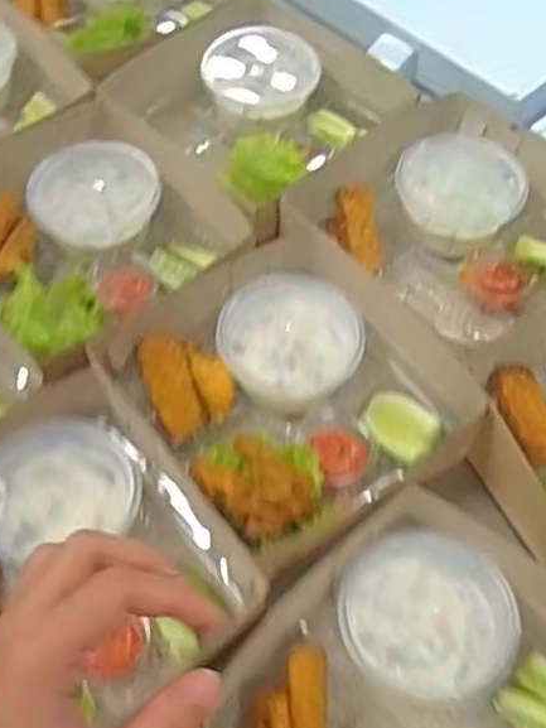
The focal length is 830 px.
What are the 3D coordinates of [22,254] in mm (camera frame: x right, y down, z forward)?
(-202, -87, 674)

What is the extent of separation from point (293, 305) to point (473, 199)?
187 millimetres

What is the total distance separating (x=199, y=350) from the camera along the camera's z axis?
62.2cm

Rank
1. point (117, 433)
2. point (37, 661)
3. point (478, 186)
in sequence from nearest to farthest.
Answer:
1. point (37, 661)
2. point (117, 433)
3. point (478, 186)

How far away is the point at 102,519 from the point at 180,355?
144 mm

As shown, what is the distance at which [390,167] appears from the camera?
2.464ft

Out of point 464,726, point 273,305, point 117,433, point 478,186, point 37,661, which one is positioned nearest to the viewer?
point 37,661

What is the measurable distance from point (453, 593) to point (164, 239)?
0.387m

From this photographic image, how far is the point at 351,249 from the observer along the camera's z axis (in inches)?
27.23

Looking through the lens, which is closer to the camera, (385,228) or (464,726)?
(464,726)

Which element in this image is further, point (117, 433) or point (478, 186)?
point (478, 186)

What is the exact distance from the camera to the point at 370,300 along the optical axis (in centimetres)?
65.1

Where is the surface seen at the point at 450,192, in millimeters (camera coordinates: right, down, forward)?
(145, -139, 715)

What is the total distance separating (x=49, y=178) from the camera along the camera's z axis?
699 millimetres

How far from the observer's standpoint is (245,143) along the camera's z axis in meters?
0.756

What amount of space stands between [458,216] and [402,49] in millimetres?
323

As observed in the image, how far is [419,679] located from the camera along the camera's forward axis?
0.469 m

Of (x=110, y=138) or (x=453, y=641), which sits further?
(x=110, y=138)

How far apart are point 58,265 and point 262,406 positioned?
0.235 metres

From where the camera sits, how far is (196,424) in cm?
59.1

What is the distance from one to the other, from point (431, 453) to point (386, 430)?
0.045 m

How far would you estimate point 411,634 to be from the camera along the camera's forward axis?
49.3 cm

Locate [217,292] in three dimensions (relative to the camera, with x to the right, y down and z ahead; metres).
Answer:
(-0.042, -0.053, 0.632)
